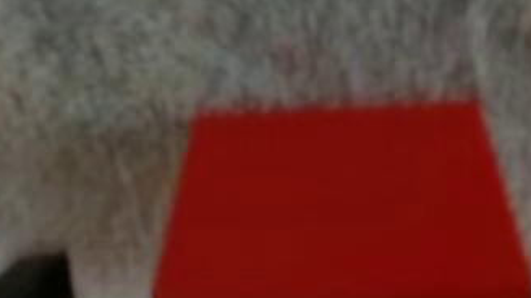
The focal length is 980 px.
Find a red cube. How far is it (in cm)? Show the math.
Pixel: (340, 268)
Endpoints: (162, 255), (525, 255)
Size in pixels = 525 - 162 = 363 px
Physical size: about 3.7 cm
Depth = focal length * physical size / size in pixels = 980 * 3.7 / 363 = 10.0 cm
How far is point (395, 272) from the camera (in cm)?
9.9
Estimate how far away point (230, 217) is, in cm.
10.9
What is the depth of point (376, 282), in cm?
9.8
